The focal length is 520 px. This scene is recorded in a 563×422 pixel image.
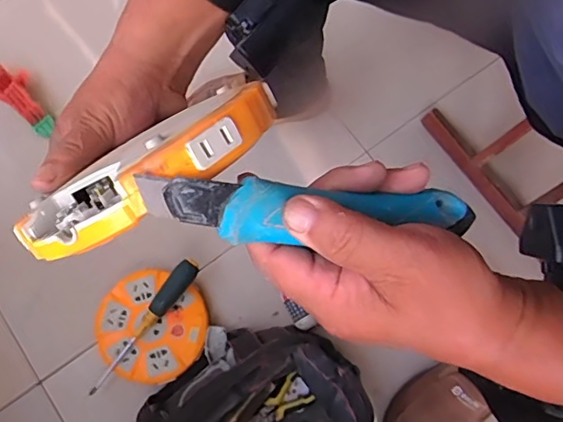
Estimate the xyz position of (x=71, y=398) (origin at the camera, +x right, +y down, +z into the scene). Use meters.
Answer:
(-0.296, 0.263, 0.730)

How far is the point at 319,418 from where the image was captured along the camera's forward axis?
0.728 m

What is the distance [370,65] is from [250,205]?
0.693 metres

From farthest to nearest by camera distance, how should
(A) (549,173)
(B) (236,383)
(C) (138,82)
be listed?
(A) (549,173), (B) (236,383), (C) (138,82)

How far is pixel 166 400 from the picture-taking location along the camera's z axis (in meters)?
0.721

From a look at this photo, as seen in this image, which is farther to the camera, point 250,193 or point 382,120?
point 382,120

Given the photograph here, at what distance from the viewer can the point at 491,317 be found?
9.71 inches

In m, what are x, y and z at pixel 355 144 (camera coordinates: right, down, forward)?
(0.122, -0.109, 0.862)

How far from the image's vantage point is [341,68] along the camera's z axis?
868 mm

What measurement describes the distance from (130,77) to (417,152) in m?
0.614

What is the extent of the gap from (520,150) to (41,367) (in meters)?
0.810

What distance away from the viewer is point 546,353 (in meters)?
0.248

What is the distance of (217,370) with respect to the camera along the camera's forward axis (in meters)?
0.681

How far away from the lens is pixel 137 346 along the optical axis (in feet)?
2.404

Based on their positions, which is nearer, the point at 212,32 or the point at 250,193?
the point at 250,193

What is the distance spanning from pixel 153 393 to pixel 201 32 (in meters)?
0.539

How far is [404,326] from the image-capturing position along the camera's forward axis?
23.7 centimetres

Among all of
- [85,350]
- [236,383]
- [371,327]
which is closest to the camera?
[371,327]

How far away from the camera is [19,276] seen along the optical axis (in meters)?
0.801

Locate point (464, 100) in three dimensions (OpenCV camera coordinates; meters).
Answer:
(0.297, -0.179, 0.856)

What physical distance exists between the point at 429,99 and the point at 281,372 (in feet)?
1.638

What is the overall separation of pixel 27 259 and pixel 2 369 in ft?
0.540

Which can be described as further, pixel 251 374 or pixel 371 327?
pixel 251 374
